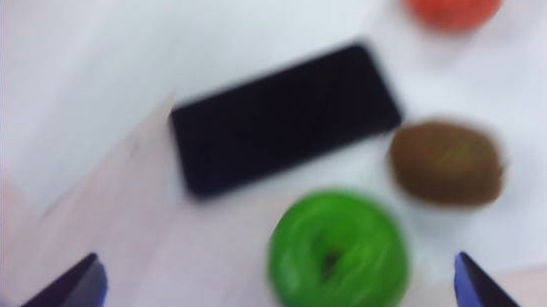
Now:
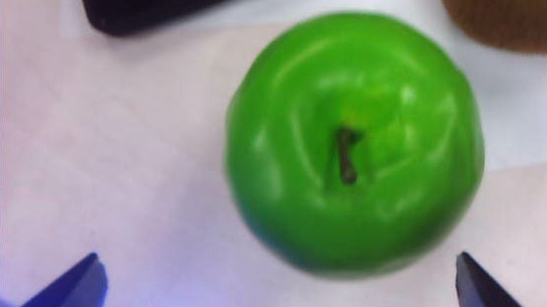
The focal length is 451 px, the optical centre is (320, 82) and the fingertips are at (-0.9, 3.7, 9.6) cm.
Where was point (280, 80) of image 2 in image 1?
[296, 226]
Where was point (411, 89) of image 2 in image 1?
[362, 233]
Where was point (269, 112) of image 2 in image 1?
[291, 243]
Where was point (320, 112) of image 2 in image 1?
[317, 242]
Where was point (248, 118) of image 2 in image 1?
[280, 246]
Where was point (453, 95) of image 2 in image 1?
[384, 236]
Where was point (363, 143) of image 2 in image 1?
[338, 260]
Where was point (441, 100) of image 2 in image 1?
[378, 239]
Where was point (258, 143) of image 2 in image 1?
[285, 259]
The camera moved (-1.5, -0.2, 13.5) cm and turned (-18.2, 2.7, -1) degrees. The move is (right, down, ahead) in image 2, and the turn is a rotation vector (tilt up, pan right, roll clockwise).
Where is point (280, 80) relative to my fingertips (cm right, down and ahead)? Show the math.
In image 1: (296, 226)
Lens distortion: small
Without the rotation = (296, 226) rotated by (18.2, -2.7, 1) degrees = (275, 78)
Shift in x = 275 − 280 = -5 px, too small to triangulate
Estimated depth ≈ 12.5 cm
Right of the camera = (x − centre x) × depth ÷ focal length = (280 − 320) × 12.5 ÷ 451 = -1.1 cm
Down from the camera = (y − centre y) × depth ÷ focal length = (80 − 82) × 12.5 ÷ 451 = -0.1 cm
Offset = (right, down, depth) − fingertips = (-1.1, -0.1, 12.5) − (-0.9, 3.7, 9.6) = (-0.2, -3.8, 2.9) cm
If I closed now, would that point be between the fingertips? no
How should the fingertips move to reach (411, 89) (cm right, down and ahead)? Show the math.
In image 1: (362, 233)
Lens distortion: small
Without the rotation = (362, 233) rotated by (18.2, -2.7, 1) degrees = (338, 85)
Shift in x = 338 − 411 = -73 px
Pixels from centre = 338 − 320 = 18 px
Depth = (focal length × move right − pixels from centre × move ahead) ÷ shift = (451 × (-1.5) − 18 × 13.5) ÷ (-73) = (-676.5 − 243) ÷ (-73) = -919.5 ÷ (-73) = 12.6 cm
Right of the camera = (x − centre x) × depth ÷ focal length = (411 − 320) × 12.6 ÷ 451 = 2.5 cm
Down from the camera = (y − centre y) × depth ÷ focal length = (89 − 82) × 12.6 ÷ 451 = 0.2 cm
Offset = (right, down, depth) − fingertips = (2.5, 0.2, 12.6) − (-0.9, 3.7, 9.6) = (3.4, -3.5, 3.0) cm
If I closed now, would that point be between the fingertips? no
